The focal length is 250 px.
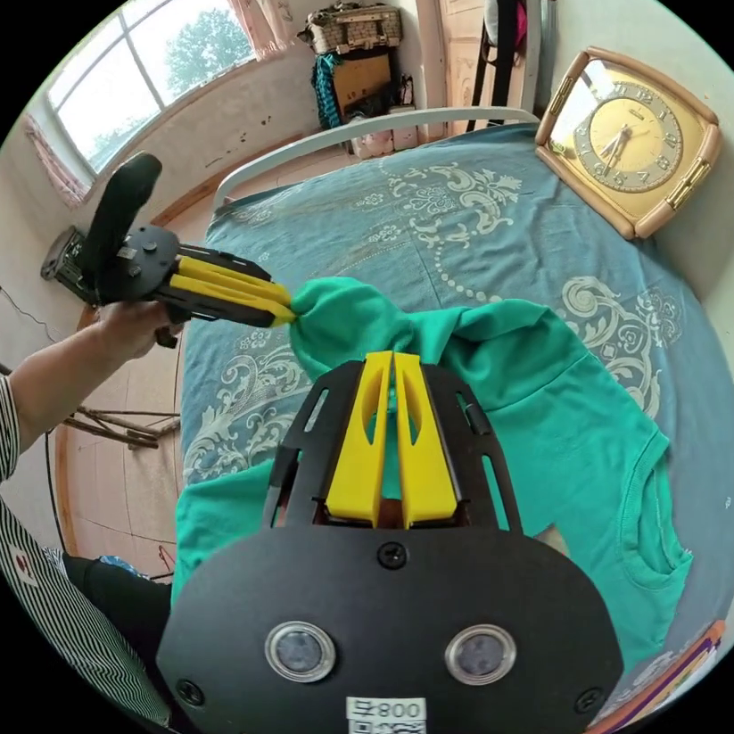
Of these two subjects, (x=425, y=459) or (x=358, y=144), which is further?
(x=358, y=144)

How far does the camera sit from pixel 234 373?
348 mm

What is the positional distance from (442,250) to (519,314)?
17.1 centimetres

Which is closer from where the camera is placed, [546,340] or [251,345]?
[546,340]

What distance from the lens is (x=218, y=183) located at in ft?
6.480

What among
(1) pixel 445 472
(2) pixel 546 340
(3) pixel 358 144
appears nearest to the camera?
(1) pixel 445 472

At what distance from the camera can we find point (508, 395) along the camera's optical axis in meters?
0.245

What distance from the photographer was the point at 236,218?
497 mm

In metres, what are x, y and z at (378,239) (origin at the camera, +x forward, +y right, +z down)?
(0.377, 0.016, -0.208)

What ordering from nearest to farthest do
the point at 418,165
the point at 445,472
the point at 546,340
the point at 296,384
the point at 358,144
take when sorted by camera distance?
1. the point at 445,472
2. the point at 546,340
3. the point at 296,384
4. the point at 418,165
5. the point at 358,144

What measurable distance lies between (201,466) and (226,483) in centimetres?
6.5

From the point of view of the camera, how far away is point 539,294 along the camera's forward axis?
283 mm

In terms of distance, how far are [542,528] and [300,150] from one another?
2.549 feet

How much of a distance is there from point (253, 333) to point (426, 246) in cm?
29.7

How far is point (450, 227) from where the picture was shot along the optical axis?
0.355 m

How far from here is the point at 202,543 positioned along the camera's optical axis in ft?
0.848

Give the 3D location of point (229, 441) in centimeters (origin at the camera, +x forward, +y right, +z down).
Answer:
(31.3, -19.3, 10.2)

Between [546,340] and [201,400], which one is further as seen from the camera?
[201,400]

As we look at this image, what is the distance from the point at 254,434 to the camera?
1.010 feet

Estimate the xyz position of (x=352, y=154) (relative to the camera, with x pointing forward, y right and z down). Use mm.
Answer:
(1592, -161, -1705)

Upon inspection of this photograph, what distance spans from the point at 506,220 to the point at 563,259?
0.387 ft

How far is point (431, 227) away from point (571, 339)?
0.274 meters

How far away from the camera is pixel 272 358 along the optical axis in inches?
13.42
